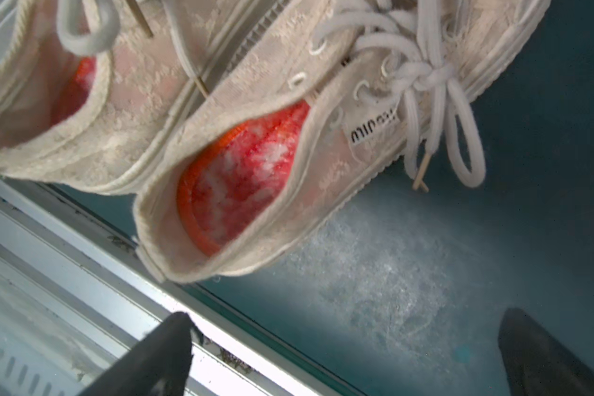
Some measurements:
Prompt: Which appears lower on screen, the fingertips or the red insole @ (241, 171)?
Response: the fingertips

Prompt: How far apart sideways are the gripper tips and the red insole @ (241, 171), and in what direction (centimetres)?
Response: left: 4.0 centimetres

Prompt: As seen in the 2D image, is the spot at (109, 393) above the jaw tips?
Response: no

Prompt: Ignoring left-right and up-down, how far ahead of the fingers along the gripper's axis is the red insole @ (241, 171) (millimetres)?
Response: approx. 55 millimetres

